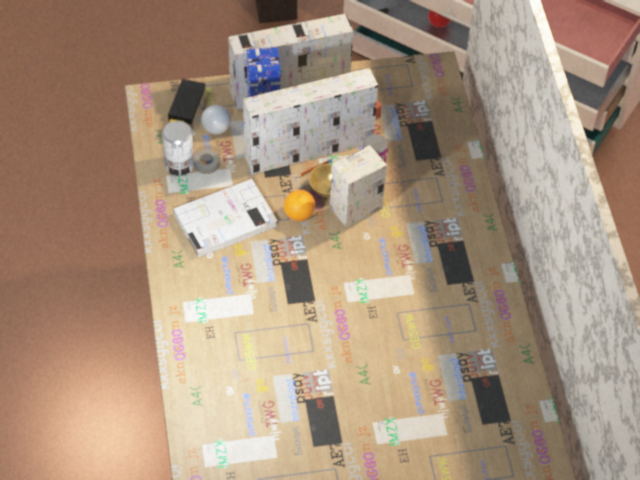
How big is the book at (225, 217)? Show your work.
True size ≈ 19.1 cm
Edge pixels: (185, 233), (264, 202)
Size in the image = √((264 - 185)² + (233 - 202)²) = 85 px
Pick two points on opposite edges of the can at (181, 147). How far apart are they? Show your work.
True size ≈ 6.4 cm
Edge pixels: (163, 149), (192, 147)
Size in the image = √((192 - 163)² + (149 - 147)²) = 29 px
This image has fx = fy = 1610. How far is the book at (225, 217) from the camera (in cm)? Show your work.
Depth = focal length · true size / size in the image = 1610 · 19.1 / 85 = 361.8 cm
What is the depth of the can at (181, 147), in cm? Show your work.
Depth = focal length · true size / size in the image = 1610 · 6.4 / 29 = 355.3 cm
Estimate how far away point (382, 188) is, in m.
3.522
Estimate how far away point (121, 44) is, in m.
5.119
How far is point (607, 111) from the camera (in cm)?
476.4
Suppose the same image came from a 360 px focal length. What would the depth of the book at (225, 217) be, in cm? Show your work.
Depth = focal length · true size / size in the image = 360 · 19.1 / 85 = 80.9 cm
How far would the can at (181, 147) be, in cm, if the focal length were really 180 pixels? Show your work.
Depth = focal length · true size / size in the image = 180 · 6.4 / 29 = 39.7 cm
